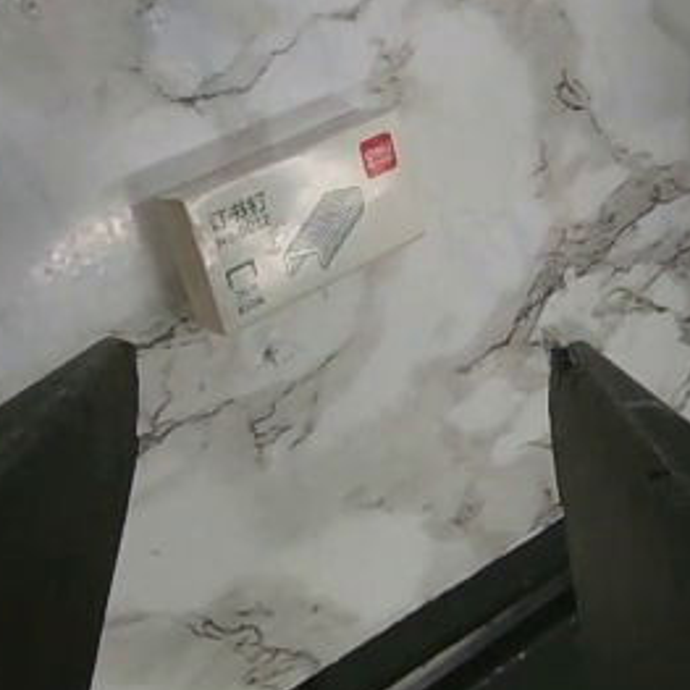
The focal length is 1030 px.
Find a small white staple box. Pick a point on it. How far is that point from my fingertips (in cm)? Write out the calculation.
Where the fingertips would meet: at (343, 365), depth ~ 14.9 cm
Small white staple box: at (266, 229), depth ~ 21.1 cm
Ahead = object depth - fingertip depth = 21.1 - 14.9 = 6.2 cm
Right of the fingertips ~ -1.8 cm
Down from the fingertips ~ -2.0 cm
Distance = sqrt(ahead**2 + right**2 + down**2) = sqrt(6.2**2 + (-1.8)**2 + (-2.0)**2) = 6.8 cm
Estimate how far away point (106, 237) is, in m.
0.21
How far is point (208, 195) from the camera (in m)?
0.20
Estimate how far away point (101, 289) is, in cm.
20.7
